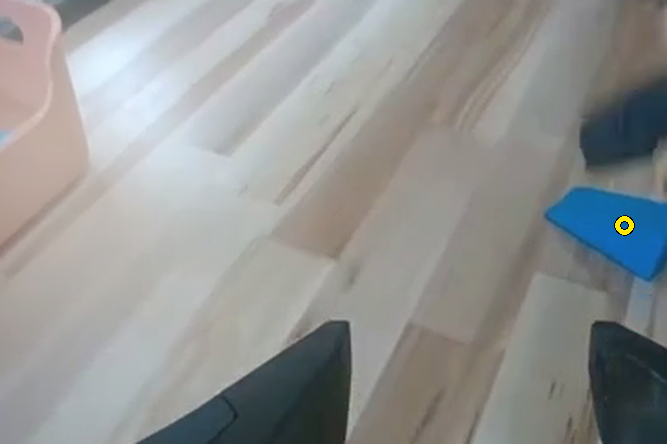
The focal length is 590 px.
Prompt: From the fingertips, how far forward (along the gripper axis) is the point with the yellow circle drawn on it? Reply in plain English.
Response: Along the tool axis, the point with the yellow circle drawn on it sits beyond the tool tip by 6.4 inches.

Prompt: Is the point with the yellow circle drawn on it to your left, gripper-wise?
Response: No.

